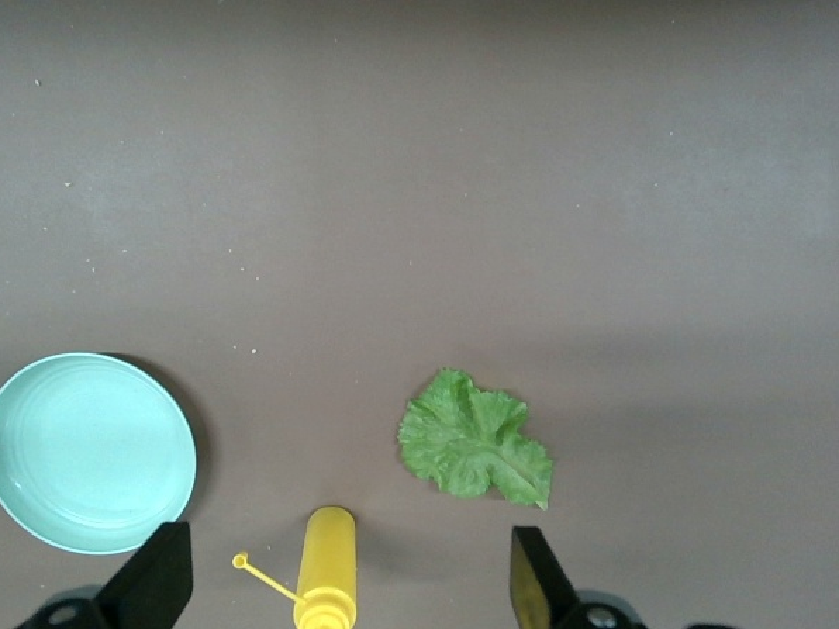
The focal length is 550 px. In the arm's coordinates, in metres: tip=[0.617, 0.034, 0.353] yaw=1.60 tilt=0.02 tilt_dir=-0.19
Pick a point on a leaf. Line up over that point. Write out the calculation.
Leaf: pixel (462, 442)
Where the gripper would land: (378, 353)
Offset right in the image ≈ 0.079 m
Offset up in the image ≈ -0.086 m
Image right, in the arm's axes = (cos(yaw), sin(yaw)) = (cos(1.60), sin(1.60)) = (-0.029, 1.000)
Image up, in the arm's axes = (-sin(yaw), cos(yaw)) = (-1.000, -0.029)
Move = offset right × image right + offset up × image up = 0.079 × (-0.029, 1.000) + (-0.086) × (-1.000, -0.029) = (0.084, 0.081) m
New position = tip + move = (0.617, 0.034) + (0.084, 0.081) = (0.701, 0.115) m
Length of the move = √(0.084² + 0.081²) = 0.117 m
Already lined up (within 0.02 m)? 0.117 ≥ 0.02, so no
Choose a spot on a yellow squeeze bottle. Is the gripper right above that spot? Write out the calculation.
Yellow squeeze bottle: pixel (324, 598)
Where the gripper would land: (378, 353)
Offset right in the image ≈ -0.042 m
Offset up in the image ≈ -0.164 m
Image right, in the arm's axes = (cos(yaw), sin(yaw)) = (cos(1.60), sin(1.60)) = (-0.029, 1.000)
Image up, in the arm's axes = (-sin(yaw), cos(yaw)) = (-1.000, -0.029)
Move = offset right × image right + offset up × image up = -0.042 × (-0.029, 1.000) + (-0.164) × (-1.000, -0.029) = (0.165, -0.037) m
New position = tip + move = (0.617, 0.034) + (0.165, -0.037) = (0.782, -0.003) m
Length of the move = √(0.165² + (-0.037)²) = 0.169 m
Lined up (within 0.02 m)? 0.169 ≥ 0.02, so no
